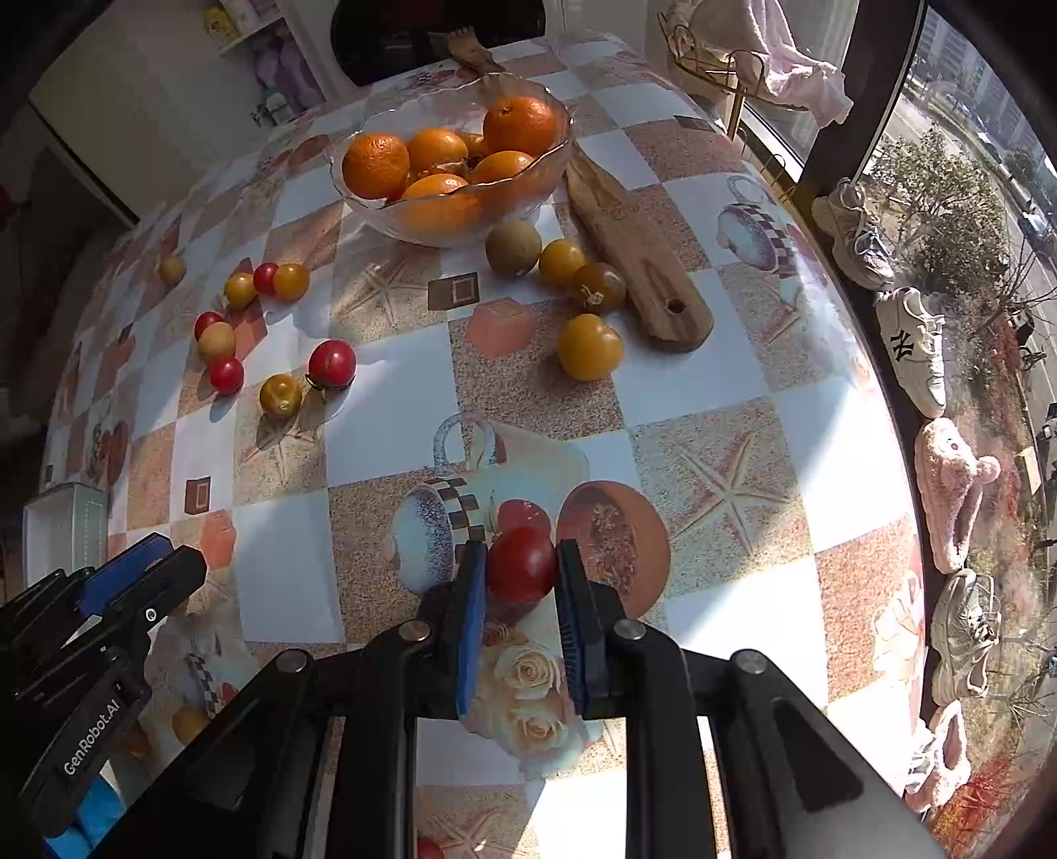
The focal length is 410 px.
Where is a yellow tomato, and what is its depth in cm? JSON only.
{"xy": [588, 347], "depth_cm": 14.2}
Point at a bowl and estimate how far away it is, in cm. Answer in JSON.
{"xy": [453, 219], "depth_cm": 15.2}
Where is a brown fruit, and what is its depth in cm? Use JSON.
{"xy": [600, 285], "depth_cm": 14.9}
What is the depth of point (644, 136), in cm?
19.1
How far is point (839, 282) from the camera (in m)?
0.58
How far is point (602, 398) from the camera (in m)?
0.16
